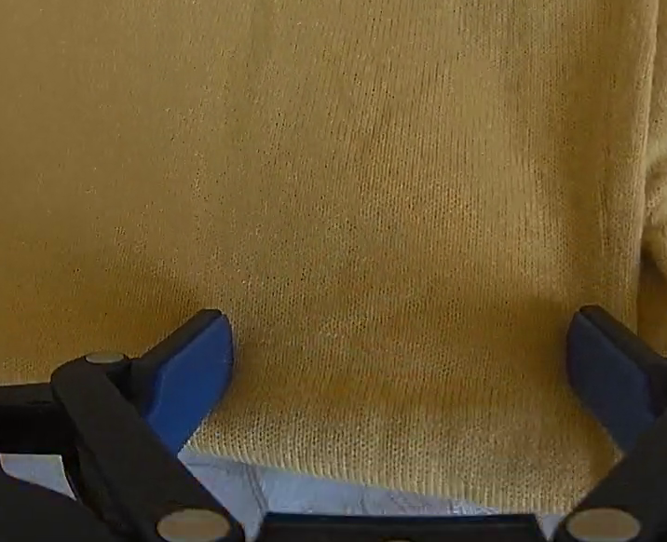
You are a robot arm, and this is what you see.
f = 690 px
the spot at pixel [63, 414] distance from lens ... 3.4 in
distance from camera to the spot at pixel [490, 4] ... 6.4 in
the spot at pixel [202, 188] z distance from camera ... 6.4 in
